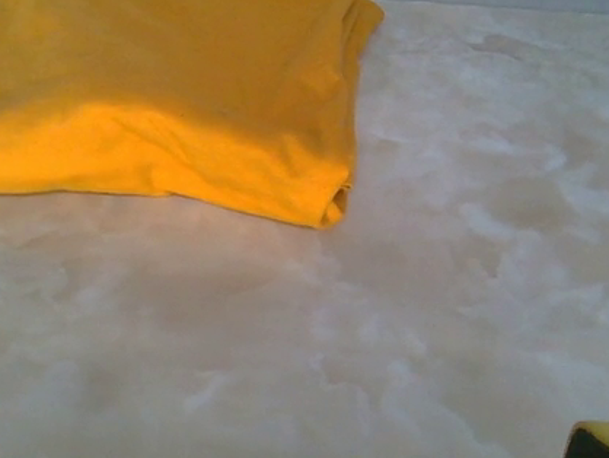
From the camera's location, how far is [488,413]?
182 mm

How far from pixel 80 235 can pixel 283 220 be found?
8.2cm

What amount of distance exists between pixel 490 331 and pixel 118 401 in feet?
0.420

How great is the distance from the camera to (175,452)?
16.6 cm

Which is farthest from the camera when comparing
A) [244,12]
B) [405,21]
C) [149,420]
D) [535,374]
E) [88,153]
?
[405,21]

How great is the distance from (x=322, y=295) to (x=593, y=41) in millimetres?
270

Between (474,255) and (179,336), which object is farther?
(474,255)

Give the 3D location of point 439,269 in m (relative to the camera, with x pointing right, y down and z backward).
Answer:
(0.052, 0.016, -0.224)

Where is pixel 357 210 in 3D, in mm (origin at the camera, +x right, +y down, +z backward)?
(22, -8, -245)

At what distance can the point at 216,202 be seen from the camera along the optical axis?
23.5 centimetres

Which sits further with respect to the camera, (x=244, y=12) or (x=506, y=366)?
(x=244, y=12)

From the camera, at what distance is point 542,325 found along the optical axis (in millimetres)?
207

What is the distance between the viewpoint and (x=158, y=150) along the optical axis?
21.9 cm

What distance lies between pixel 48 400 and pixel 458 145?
21.0 cm

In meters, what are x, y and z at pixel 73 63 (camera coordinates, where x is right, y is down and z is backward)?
(-0.102, -0.073, -0.248)

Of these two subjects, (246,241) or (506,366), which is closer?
(506,366)

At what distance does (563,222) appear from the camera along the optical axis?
0.810 ft

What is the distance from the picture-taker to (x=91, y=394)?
7.00 inches

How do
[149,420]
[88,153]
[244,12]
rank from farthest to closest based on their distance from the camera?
[244,12], [88,153], [149,420]

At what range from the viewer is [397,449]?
172mm

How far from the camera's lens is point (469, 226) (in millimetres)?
242

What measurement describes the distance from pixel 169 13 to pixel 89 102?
10.7 cm

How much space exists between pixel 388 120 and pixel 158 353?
0.169 meters
